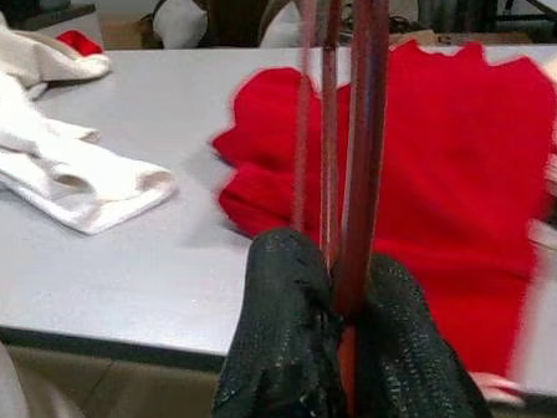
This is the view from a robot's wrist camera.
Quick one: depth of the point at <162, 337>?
264mm

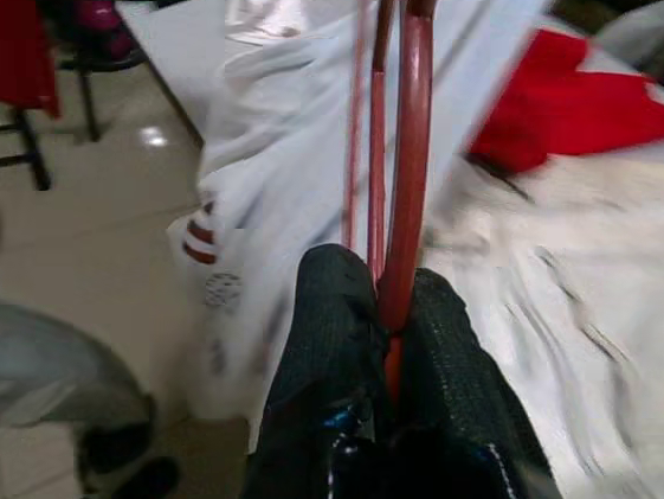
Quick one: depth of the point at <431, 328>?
71mm

